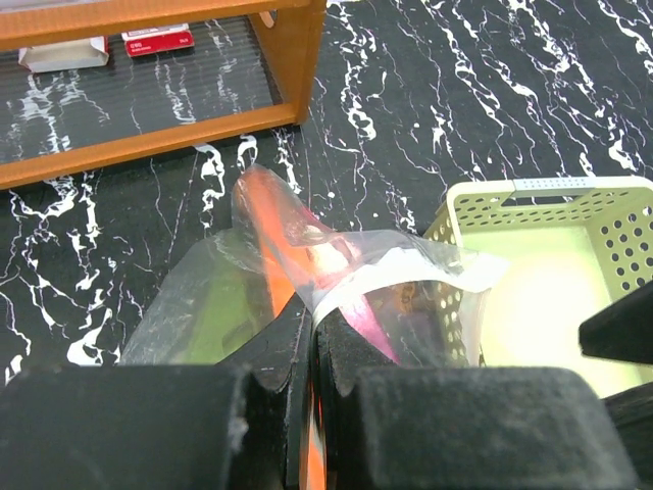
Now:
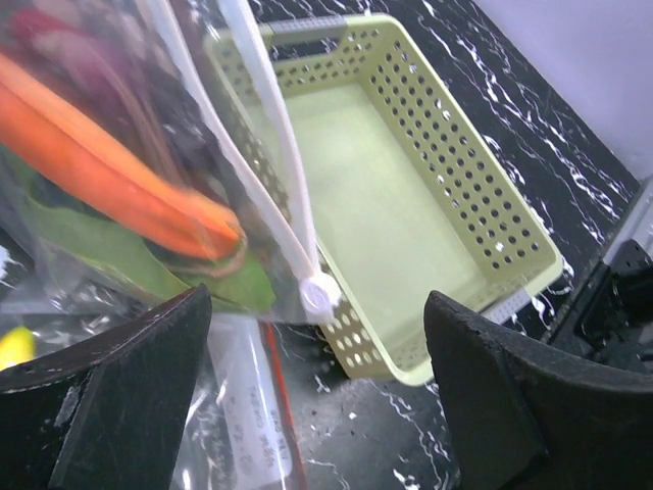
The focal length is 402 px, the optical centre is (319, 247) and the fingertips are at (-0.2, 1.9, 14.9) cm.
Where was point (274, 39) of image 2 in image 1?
[514, 193]
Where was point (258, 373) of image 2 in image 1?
out of view
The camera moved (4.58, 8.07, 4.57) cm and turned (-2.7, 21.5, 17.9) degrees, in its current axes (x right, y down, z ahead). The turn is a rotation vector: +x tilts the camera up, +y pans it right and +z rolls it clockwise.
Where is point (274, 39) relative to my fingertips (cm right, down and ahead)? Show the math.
Match in image 1: (514, 193)
Lens distortion: small
Without the rotation = (514, 193) rotated by (2.7, -21.5, -17.9) degrees = (327, 149)
Shift in y = 149 - 39 = 110 px
Pixels from centre = 149 - 247 = -98 px
Depth = (focal length * move down - pixels from centre * move ahead) / shift = (402 * 8.07 - (-98) * 4.57) / 110 = (3244.14 - (-447.86)) / 110 = 3692 / 110 = 33.6 cm
Right of the camera ≈ -3.7 cm
Down from the camera ≈ -17.7 cm
Offset = (right, down, depth) - fingertips = (-3.7, -17.7, 33.6) - (-0.2, 1.9, 14.9) = (-3.5, -19.6, 18.7) cm
Between the fingers? no
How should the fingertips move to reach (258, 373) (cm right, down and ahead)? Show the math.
Match in image 1: out of view, so can't triangulate
Depth by eye ≈ 24.9 cm
Right of the camera = (x - centre x) * depth / focal length = (258 - 319) * 24.9 / 402 = -3.8 cm
Down from the camera = (y - centre y) * depth / focal length = (373 - 247) * 24.9 / 402 = 7.8 cm
Offset = (right, down, depth) - fingertips = (-3.8, 7.8, 24.9) - (-0.2, 1.9, 14.9) = (-3.6, 5.9, 10.0) cm
Between the fingers? no
